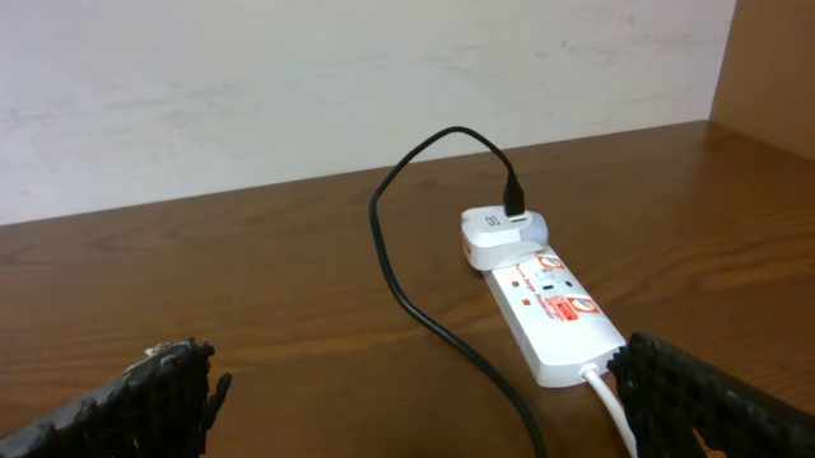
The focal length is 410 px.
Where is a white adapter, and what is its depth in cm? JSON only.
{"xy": [504, 239], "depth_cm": 33.8}
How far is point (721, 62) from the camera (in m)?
0.615
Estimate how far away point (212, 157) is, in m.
0.577
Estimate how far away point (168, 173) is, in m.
0.579
